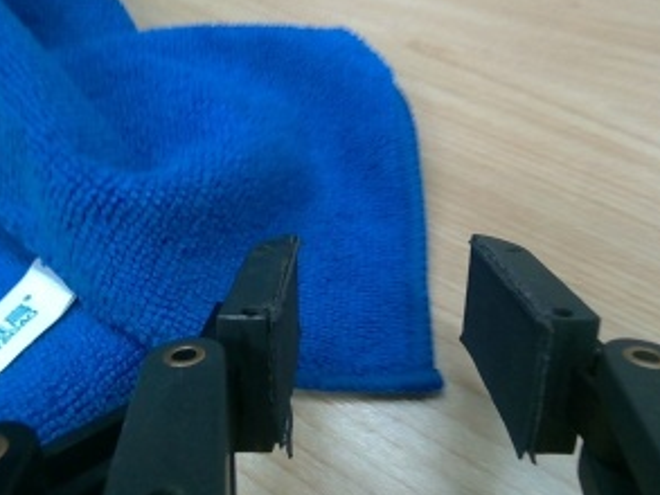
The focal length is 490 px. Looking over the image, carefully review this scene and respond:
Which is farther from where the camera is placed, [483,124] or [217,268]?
[483,124]

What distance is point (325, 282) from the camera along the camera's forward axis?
0.119 meters

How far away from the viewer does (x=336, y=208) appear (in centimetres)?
13.9

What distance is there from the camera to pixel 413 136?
156 mm

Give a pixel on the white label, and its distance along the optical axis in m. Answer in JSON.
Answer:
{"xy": [1, 334], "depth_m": 0.116}

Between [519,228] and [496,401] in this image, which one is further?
[519,228]

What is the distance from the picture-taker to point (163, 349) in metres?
0.068

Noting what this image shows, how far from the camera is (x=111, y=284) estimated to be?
0.379 feet

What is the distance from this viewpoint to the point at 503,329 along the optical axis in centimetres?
8.1

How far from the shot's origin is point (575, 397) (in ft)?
0.228

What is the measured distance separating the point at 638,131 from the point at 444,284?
0.295 feet

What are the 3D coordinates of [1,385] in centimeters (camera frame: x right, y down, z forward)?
(-7.1, 3.0, 10.7)

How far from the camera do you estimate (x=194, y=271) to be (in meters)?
0.113

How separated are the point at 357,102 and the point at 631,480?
0.133 meters

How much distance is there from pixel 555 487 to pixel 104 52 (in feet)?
0.620

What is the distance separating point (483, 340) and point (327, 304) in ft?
0.124

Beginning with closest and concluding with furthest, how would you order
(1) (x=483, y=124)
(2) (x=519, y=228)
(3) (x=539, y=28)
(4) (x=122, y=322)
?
(4) (x=122, y=322), (2) (x=519, y=228), (1) (x=483, y=124), (3) (x=539, y=28)

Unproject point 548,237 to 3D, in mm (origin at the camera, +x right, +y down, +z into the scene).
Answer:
(62, -3, 138)
